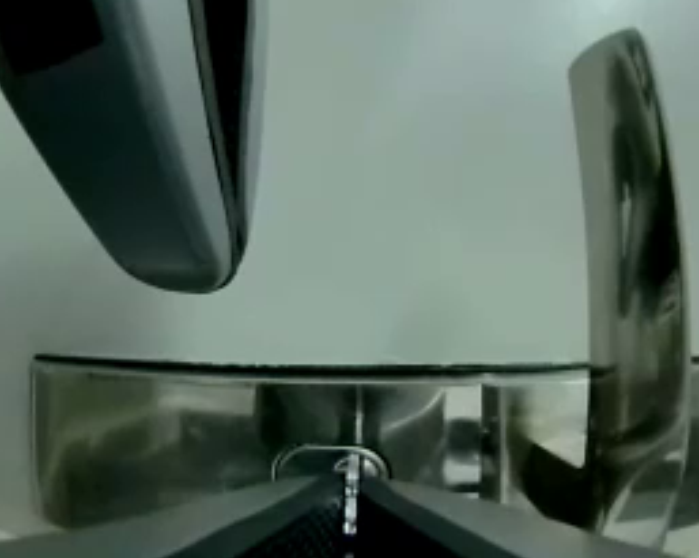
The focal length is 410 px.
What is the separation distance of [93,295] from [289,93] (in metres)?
0.116

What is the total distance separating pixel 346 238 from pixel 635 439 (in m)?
0.112

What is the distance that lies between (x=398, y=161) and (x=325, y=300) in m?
0.061

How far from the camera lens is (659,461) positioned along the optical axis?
0.229 feet

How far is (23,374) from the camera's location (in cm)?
14.9

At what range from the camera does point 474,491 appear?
123 mm

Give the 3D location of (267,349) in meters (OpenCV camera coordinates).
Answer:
(-0.030, 0.026, 0.146)

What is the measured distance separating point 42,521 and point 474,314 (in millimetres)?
196

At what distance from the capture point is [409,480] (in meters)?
0.126

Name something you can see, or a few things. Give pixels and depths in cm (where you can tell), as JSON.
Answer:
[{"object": "lock plate", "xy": [134, 436], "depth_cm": 13.7}, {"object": "thin metal key", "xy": [352, 518]}, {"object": "handle", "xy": [626, 273], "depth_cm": 8.1}]

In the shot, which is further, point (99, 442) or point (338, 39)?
point (338, 39)

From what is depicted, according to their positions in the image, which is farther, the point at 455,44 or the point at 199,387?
the point at 455,44

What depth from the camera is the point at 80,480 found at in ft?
0.446

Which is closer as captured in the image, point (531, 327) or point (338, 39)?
point (531, 327)

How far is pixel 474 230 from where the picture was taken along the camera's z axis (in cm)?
14.9

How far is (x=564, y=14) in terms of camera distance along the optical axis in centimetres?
15.9

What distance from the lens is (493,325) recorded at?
144 mm

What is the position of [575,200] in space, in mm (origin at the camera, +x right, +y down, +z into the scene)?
(90, -32, 148)
